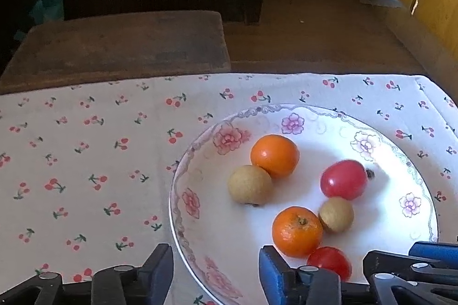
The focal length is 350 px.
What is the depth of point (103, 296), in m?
0.09
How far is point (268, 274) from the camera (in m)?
0.12
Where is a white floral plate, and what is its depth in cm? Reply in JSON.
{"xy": [220, 235], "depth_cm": 22.7}
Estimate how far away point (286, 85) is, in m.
0.34
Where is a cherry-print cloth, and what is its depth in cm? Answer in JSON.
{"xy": [56, 179], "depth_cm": 26.2}
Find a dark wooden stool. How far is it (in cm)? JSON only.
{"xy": [151, 43], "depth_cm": 38.7}
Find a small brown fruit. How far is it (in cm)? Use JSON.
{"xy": [335, 214], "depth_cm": 22.1}
